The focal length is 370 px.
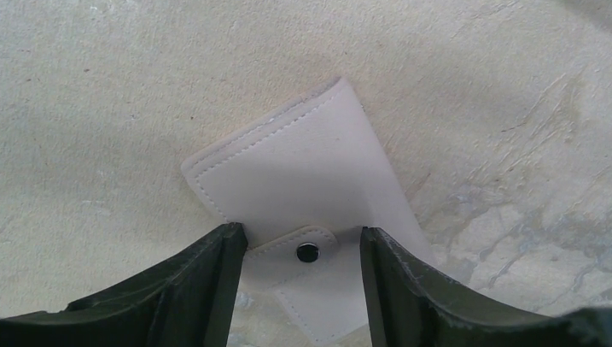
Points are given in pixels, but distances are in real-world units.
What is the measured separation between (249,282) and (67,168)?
3.48 inches

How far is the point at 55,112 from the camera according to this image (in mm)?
140

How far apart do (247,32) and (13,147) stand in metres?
0.10

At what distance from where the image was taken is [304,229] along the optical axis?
15.5 cm

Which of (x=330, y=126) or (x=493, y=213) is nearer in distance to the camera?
(x=330, y=126)

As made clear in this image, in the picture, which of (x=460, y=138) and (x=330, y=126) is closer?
(x=330, y=126)

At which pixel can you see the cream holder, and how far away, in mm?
[294, 166], 146 mm

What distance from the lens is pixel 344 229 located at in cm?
15.8

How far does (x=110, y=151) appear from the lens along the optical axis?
149 millimetres

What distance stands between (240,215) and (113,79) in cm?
7.1

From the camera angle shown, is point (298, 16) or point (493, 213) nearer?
point (298, 16)

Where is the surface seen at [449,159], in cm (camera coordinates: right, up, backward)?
(7.1, 0.7, -17.7)

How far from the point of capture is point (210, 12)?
5.46 inches

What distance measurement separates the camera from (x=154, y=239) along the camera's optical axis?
16.4 cm

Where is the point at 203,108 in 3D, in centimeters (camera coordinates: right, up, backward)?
(-4.1, 2.6, -14.9)

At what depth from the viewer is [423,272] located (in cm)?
9.3

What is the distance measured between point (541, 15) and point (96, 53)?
18.9 centimetres

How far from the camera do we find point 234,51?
145 mm
